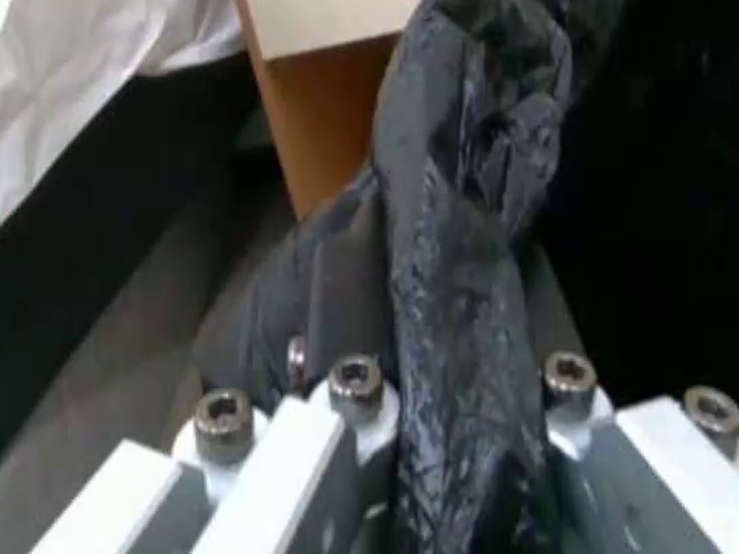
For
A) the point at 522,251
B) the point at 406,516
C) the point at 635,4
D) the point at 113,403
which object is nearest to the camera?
the point at 406,516

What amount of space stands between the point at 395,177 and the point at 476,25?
0.100 feet

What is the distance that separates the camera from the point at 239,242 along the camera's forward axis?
3.304ft

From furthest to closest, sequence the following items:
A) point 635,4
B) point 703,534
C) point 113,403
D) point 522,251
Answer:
point 113,403, point 635,4, point 522,251, point 703,534

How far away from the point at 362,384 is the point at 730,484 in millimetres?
47

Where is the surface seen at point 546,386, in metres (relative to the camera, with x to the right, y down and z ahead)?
(0.026, 0.012, 0.099)

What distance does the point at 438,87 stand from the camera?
0.400ft

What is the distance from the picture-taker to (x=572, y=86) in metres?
0.140

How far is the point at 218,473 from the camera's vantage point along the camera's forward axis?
92 millimetres

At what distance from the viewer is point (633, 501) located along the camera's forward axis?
8.4 cm

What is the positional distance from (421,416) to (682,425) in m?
0.034

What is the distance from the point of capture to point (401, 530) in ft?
0.303

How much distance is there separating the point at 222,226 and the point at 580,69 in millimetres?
899

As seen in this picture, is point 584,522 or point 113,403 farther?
point 113,403

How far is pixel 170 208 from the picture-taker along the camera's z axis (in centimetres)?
67.2

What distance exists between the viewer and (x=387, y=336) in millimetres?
106

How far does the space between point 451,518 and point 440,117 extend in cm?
5.5

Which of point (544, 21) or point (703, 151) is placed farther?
point (703, 151)

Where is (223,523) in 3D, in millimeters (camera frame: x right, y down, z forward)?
(-16, 21, 75)

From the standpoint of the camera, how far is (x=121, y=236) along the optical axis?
0.600 metres

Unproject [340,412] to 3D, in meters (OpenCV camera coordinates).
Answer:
(-0.004, 0.015, 0.097)

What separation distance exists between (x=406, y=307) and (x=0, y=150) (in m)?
0.417

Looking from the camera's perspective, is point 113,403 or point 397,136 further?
point 113,403
